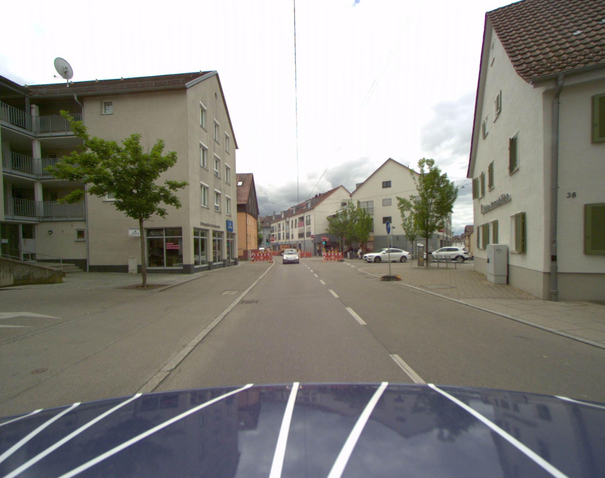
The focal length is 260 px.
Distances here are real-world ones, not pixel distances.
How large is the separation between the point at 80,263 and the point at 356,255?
31912 mm

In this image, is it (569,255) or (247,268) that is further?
(247,268)

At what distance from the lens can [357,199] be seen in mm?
44015

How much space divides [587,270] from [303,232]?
58.8 metres

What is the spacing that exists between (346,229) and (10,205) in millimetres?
35812

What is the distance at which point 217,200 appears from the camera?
68.3ft

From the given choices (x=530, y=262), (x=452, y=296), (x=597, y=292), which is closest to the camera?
(x=597, y=292)

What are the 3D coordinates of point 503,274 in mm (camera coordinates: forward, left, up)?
(9173, -6947, -1222)

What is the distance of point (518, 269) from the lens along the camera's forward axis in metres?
8.45

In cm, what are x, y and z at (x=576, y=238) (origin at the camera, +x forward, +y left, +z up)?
(633, -644, 0)

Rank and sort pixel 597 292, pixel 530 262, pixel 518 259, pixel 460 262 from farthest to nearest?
pixel 460 262
pixel 518 259
pixel 530 262
pixel 597 292

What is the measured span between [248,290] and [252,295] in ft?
4.37

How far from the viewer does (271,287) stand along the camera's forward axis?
11.6 meters

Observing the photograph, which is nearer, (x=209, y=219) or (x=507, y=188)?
(x=507, y=188)

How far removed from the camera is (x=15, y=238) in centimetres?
1699

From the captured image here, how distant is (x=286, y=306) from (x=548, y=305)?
21.7ft

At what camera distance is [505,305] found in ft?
24.2

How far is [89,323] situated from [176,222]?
418 inches

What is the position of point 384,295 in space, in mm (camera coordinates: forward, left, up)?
(9975, -3091, -2141)

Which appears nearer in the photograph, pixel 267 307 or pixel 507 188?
pixel 267 307

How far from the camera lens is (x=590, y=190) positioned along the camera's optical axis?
6263mm

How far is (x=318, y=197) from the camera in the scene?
66081mm

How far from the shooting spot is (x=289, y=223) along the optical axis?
76885 mm
